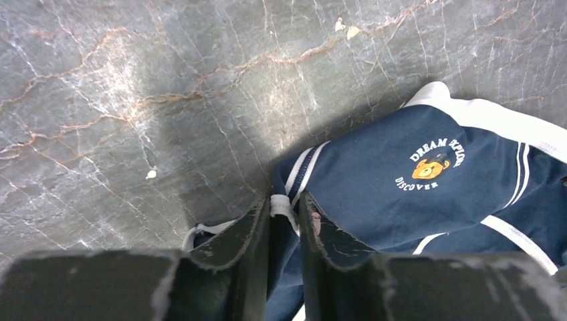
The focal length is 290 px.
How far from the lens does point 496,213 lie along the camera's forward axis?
0.661 ft

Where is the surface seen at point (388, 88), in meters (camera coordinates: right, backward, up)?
(0.052, -0.149, 0.038)

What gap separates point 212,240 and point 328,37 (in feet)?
0.322

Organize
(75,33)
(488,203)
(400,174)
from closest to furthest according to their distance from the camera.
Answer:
1. (75,33)
2. (400,174)
3. (488,203)

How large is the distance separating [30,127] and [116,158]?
30 millimetres

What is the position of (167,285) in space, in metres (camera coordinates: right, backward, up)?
(-0.013, -0.031, -0.014)

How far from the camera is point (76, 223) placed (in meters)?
0.126

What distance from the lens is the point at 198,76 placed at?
11.8 cm

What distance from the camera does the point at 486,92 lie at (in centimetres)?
17.1

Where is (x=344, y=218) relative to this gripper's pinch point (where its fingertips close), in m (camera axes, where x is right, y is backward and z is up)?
(0.034, -0.012, -0.013)

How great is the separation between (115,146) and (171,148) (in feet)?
0.071

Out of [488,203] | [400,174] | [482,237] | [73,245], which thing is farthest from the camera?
[482,237]

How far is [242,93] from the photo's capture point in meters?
0.127

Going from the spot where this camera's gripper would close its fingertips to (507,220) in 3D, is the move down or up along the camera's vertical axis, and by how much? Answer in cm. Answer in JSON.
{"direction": "down", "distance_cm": 2.3}

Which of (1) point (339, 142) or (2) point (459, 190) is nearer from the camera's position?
(1) point (339, 142)

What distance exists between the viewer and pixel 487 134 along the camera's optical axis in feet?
0.536

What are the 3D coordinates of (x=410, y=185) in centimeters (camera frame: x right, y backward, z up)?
(6.9, -16.3, -1.4)

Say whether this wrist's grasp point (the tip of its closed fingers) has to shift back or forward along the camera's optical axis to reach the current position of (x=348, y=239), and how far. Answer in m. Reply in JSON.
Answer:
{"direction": "back", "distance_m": 0.063}

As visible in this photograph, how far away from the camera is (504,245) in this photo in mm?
206

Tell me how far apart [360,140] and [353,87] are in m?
0.026

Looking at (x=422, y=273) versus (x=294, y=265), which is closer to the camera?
(x=422, y=273)

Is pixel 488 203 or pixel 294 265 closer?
pixel 294 265

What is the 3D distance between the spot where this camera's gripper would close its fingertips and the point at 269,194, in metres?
0.008

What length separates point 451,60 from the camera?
0.154m

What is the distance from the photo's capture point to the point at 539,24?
0.163 metres

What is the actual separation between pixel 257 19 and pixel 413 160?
0.103 metres

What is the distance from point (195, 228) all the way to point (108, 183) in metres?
0.045
